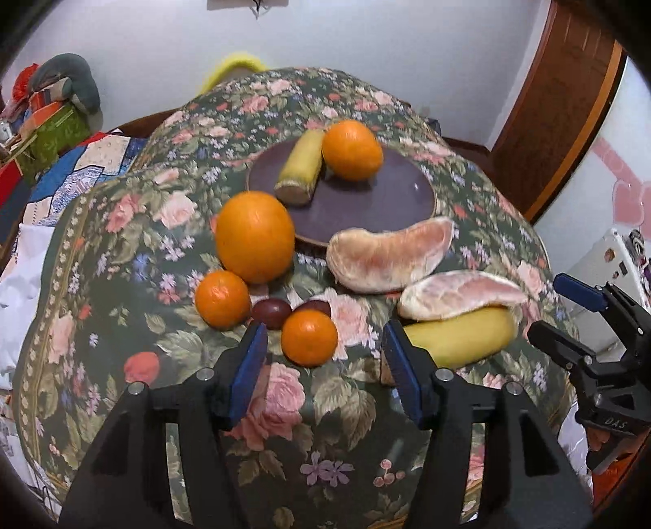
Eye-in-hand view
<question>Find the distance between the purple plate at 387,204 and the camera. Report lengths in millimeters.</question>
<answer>approx. 247mm</answer>
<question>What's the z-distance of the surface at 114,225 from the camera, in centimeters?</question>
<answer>approx. 18.2cm</answer>
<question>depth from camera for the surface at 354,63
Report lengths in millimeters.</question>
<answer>approx. 1125mm</answer>
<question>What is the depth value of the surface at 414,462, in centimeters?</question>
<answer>approx. 10.6cm</answer>
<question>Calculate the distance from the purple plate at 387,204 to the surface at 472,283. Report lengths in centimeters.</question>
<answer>approx. 12.2cm</answer>
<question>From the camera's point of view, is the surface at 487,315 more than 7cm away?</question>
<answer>yes</answer>
